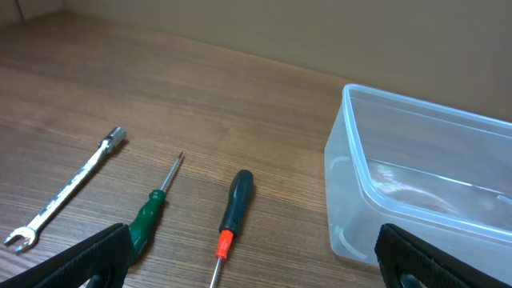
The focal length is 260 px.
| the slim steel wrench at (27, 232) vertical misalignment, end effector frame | 81 mm down |
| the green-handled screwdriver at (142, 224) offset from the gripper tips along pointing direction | 97 mm |
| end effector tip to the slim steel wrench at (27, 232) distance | 216 mm |
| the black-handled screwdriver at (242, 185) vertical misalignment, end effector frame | 84 mm down |
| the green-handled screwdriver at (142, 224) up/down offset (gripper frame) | 86 mm down |
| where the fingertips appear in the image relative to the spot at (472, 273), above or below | Above |
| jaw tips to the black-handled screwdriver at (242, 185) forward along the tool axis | 152 mm |
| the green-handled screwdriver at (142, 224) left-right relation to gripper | Left |
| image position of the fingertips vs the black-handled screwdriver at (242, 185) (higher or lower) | Lower |
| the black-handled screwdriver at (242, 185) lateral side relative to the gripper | Left |
